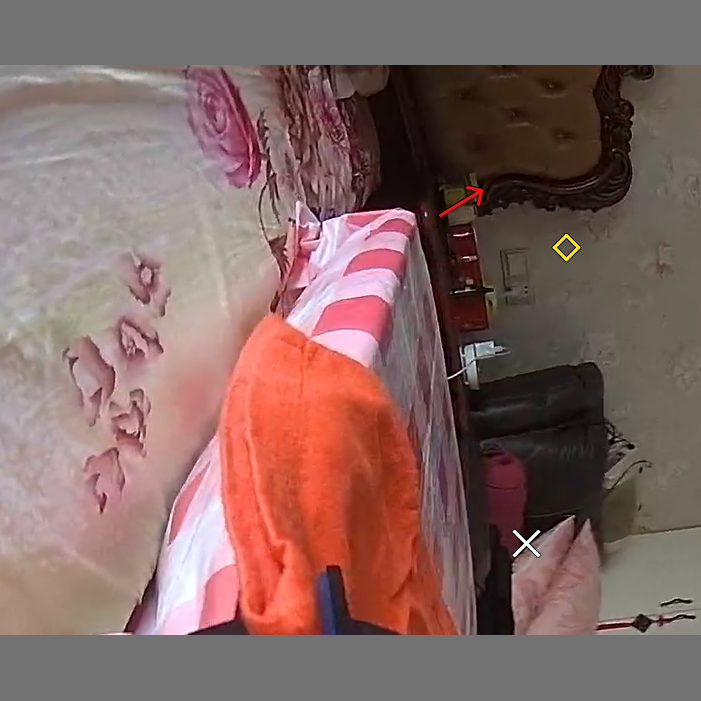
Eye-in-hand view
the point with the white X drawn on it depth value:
4.8 ft
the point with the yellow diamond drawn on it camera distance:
5.0 ft
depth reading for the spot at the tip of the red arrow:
4.6 ft
